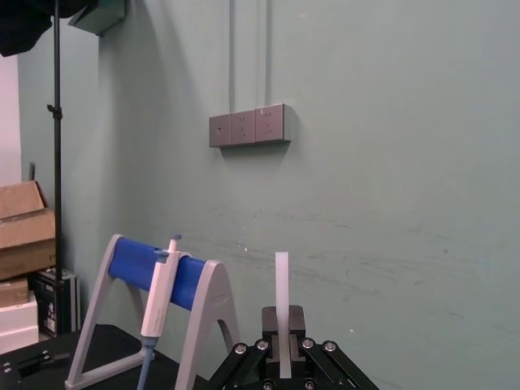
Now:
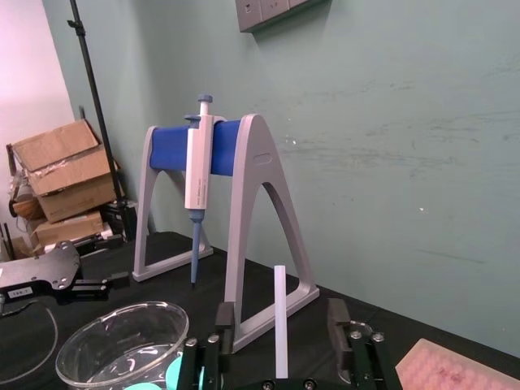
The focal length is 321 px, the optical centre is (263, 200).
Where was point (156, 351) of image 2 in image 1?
out of view
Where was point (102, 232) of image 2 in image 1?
[25, 304]
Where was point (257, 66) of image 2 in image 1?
[221, 176]
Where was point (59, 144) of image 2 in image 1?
[0, 203]
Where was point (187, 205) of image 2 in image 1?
[143, 333]
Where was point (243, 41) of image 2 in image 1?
[211, 153]
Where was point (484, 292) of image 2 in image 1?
out of view
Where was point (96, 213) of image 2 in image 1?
[22, 281]
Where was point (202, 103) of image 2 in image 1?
[172, 240]
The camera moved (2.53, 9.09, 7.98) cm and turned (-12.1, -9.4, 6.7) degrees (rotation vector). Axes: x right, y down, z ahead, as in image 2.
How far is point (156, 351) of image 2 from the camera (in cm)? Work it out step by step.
Same point in image 1: out of view, so can't triangulate
Depth by eye ≈ 28.2 cm
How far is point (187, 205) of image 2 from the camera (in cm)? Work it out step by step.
Same point in image 1: (143, 333)
Lens distortion: small
Without the rotation = (143, 333) rotated by (12.1, 9.4, -6.7) degrees = (216, 264)
Shift in y = 264 - 205 = 59 px
Pixels from centre = 264 - 200 = 64 px
Depth = (focal length * move down - pixels from centre * move ahead) / shift = (321 * 9.09 - 64 * 7.98) / 59 = (2917.89 - 510.72) / 59 = 2407.17 / 59 = 40.8 cm
